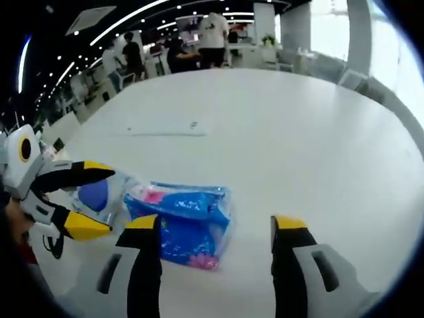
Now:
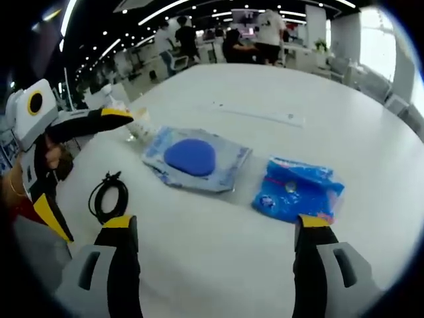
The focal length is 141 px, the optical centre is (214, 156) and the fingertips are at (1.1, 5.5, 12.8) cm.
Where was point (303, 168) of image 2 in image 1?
[183, 194]
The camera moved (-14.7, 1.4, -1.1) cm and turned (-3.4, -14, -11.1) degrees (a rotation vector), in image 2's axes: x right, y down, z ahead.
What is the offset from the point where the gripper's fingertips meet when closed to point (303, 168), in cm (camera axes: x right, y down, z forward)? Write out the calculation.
Same point in image 1: (183, 194)
Lens distortion: too large to triangulate
Depth: about 20.5 cm
Right of the camera: about 15.0 cm
Down from the camera: about 2.1 cm
From the fingertips = (right, down, depth) - fingertips = (15.0, 2.1, 20.5) - (1.1, 5.5, 12.8) = (13.9, -3.4, 7.7) cm
Is that point where the fingertips would close? no
